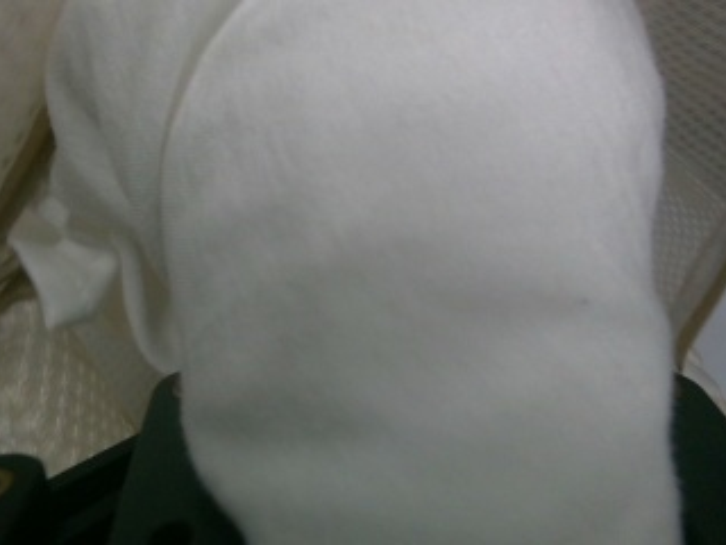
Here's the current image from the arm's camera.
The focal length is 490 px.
i need the depth for the spot at pixel x=334, y=316
a: 0.116 m
b: 0.035 m
c: 0.063 m
-> c
Find the distance between the spot at pixel x=588, y=260 and the camera.
a: 0.061 m
b: 0.202 m
c: 0.111 m
d: 0.367 m
-> a
What's the range from the camera to the spot at pixel x=423, y=269?
a: 0.036 m
b: 0.062 m
c: 0.106 m
-> b
What's the depth of the spot at pixel x=268, y=257 in this frame?
a: 0.244 m
b: 0.066 m
c: 0.127 m
d: 0.035 m
-> b
